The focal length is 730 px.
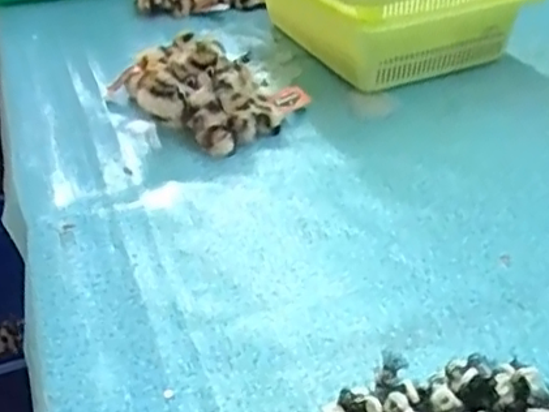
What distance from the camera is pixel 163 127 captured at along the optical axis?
0.624 m

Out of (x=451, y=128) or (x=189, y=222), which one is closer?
(x=189, y=222)

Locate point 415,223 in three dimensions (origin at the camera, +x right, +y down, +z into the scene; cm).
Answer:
(9.9, 1.2, 52.1)

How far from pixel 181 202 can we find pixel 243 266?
0.094 meters

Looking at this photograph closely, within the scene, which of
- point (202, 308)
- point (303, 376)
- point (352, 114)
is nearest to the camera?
point (303, 376)

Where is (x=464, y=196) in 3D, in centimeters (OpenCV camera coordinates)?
(13.8, -0.7, 54.2)

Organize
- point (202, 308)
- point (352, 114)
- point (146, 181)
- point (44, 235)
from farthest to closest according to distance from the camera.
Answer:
point (352, 114) → point (146, 181) → point (44, 235) → point (202, 308)

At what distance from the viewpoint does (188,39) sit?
2.251 ft

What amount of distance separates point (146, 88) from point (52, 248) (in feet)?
0.591

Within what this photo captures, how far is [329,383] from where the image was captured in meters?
0.407

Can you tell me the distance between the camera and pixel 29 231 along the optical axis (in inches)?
20.32

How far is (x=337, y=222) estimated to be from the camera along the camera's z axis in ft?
1.724

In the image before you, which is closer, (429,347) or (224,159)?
(429,347)

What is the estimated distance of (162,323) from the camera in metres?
0.449

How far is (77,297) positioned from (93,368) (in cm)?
6.1

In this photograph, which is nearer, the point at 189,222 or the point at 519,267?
the point at 519,267

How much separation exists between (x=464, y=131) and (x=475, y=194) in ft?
0.310

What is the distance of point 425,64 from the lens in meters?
0.662

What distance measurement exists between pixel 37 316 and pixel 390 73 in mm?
373

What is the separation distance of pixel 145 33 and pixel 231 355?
1.780ft

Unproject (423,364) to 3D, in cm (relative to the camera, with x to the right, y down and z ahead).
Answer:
(8.2, 8.8, 41.1)

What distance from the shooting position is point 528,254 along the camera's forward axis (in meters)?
0.488

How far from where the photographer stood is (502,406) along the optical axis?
376 mm
